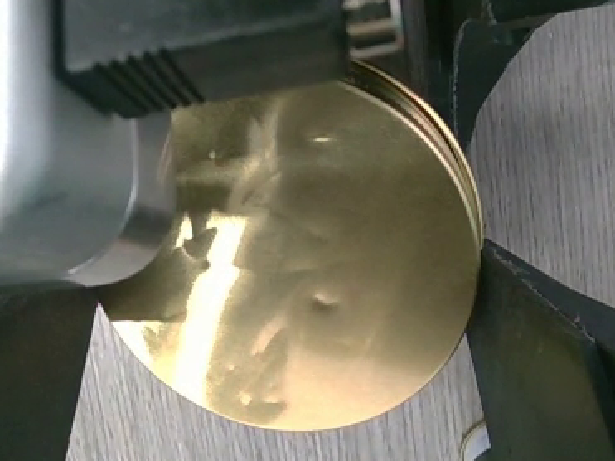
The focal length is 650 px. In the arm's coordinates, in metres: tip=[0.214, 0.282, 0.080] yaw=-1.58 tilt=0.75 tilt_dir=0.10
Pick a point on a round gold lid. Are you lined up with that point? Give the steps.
Round gold lid: pixel (304, 297)
Spot straight below the gripper: (281, 255)
Error right in the image ≈ 0.007 m
Error up in the image ≈ -0.002 m
Image right, in the arm's axes = (cos(yaw), sin(yaw)) = (cos(-1.58), sin(-1.58)) = (-0.009, -1.000)
Image up, in the arm's axes = (-sin(yaw), cos(yaw)) = (1.000, -0.009)
Move = error right · image right + error up · image up = 0.007 · (-0.009, -1.000) + (-0.002) · (1.000, -0.009) = (-0.002, -0.007) m
Target = tip + move = (0.214, 0.282) + (-0.002, -0.007) = (0.212, 0.275) m
Length of the move = √((-0.002)² + (-0.007)²) = 0.007 m
Lined up (within 0.02 m)? 0.007 < 0.02, so yes
